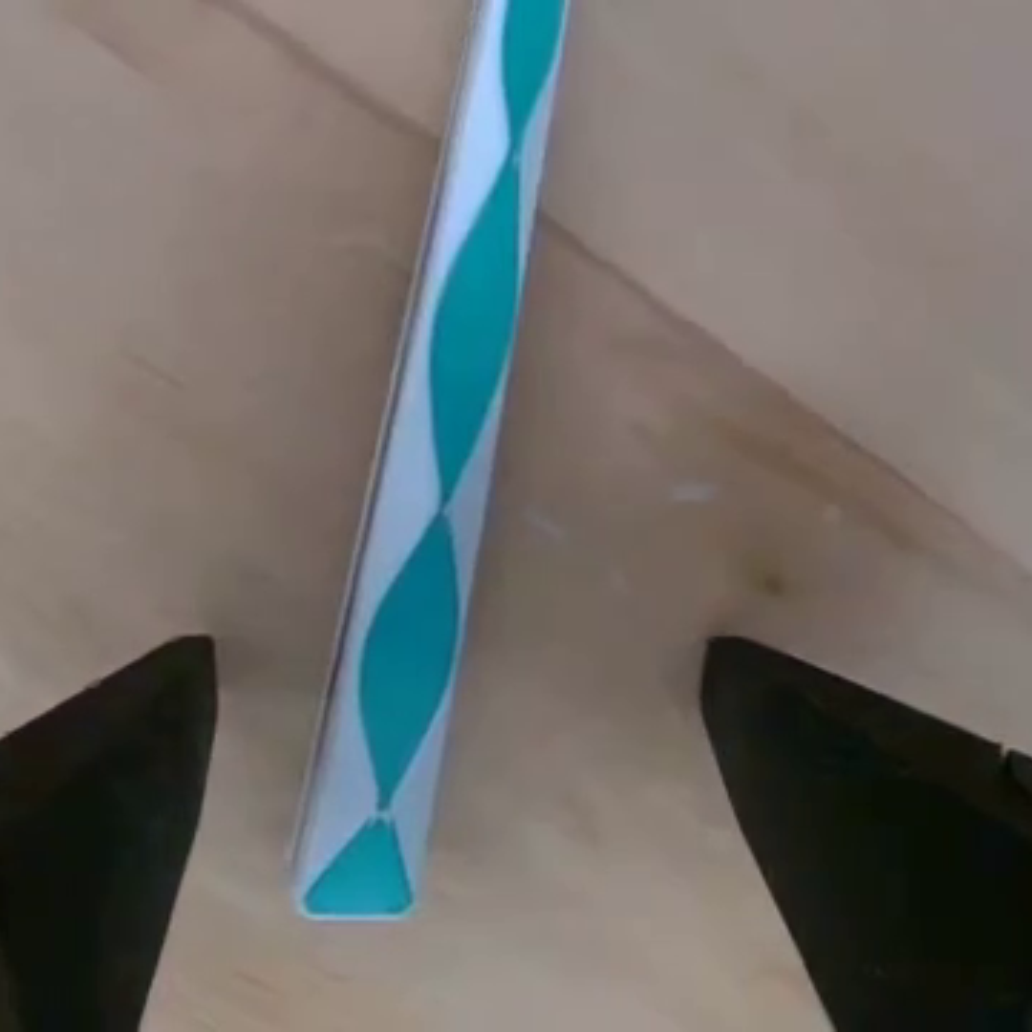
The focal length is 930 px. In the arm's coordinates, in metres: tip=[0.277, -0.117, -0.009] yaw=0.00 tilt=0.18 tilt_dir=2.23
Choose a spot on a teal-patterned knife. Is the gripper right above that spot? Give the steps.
Teal-patterned knife: pixel (359, 855)
Where the gripper would land: (469, 686)
Offset right in the picture ≈ -0.012 m
Offset up in the picture ≈ -0.017 m
Picture right, in the arm's axes = (cos(yaw), sin(yaw)) = (cos(0.00), sin(0.00)) = (1.000, 0.000)
Picture up, in the arm's axes = (-sin(yaw), cos(yaw)) = (0.000, 1.000)
Move = offset right × picture right + offset up × picture up = -0.012 × (1.000, 0.000) + (-0.017) × (0.000, 1.000) = (-0.012, -0.017) m
New position = tip + move = (0.277, -0.117) + (-0.012, -0.017) = (0.265, -0.134) m
Distance to move = √((-0.012)² + (-0.017)²) = 0.021 m
Lined up (within 0.02 m)? 0.021 ≥ 0.02, so no
